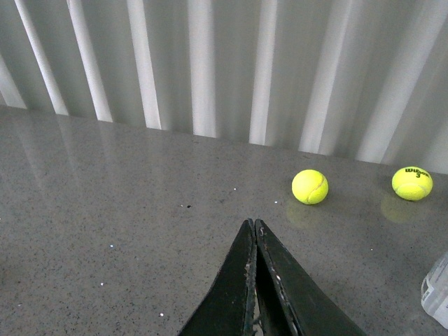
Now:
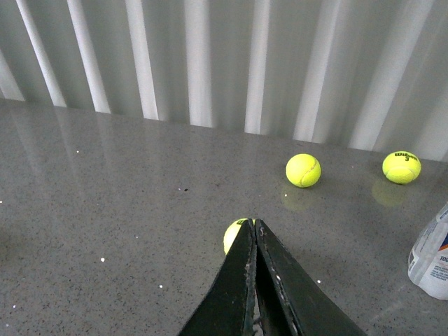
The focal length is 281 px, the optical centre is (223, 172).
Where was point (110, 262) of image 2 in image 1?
[109, 287]
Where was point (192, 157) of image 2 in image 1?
[196, 170]
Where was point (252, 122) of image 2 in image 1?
[257, 132]
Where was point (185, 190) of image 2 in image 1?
[188, 206]
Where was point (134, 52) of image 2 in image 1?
[136, 61]
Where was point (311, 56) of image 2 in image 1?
[319, 67]
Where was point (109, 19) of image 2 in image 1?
[111, 27]
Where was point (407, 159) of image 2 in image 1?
[418, 176]
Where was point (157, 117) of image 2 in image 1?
[160, 127]
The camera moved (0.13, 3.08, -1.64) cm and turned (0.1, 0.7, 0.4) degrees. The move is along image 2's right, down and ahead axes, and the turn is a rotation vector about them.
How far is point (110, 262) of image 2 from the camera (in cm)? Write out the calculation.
Match in image 1: (109, 287)
Lens distortion: small
Without the rotation = (109, 287) rotated by (-0.1, -0.7, -0.4) degrees = (106, 289)
Disparity in y = 289 - 262 = 27 px
Pixels from centre = 289 - 172 = 117 px
Depth = (focal length * move down - pixels from centre * move ahead) / disparity = (281 * 3.08 - 117 * (-1.64)) / 27 = (865.48 - (-191.88)) / 27 = 1057.36 / 27 = 39.2 cm
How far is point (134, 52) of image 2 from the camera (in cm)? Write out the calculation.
Match in image 1: (136, 61)
Lens distortion: small
Without the rotation = (136, 61) rotated by (-0.1, -0.7, -0.4) degrees = (132, 62)
Disparity in y = 62 - 52 = 10 px
Pixels from centre = 62 - 172 = -110 px
Depth = (focal length * move down - pixels from centre * move ahead) / disparity = (281 * 3.08 - (-110) * (-1.64)) / 10 = (865.48 - 180.4) / 10 = 685.08 / 10 = 68.5 cm
